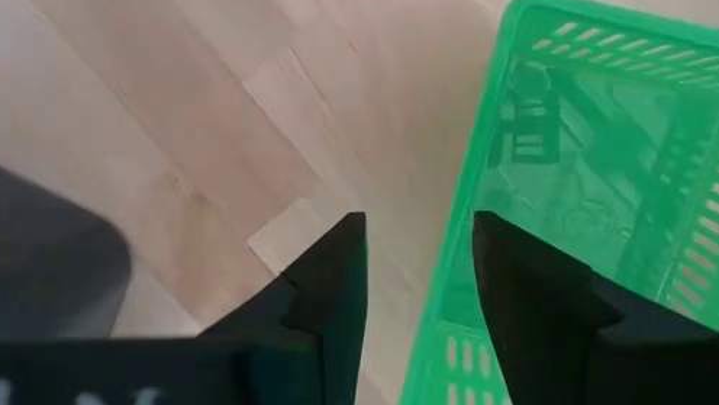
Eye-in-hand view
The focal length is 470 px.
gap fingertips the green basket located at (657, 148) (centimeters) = 13
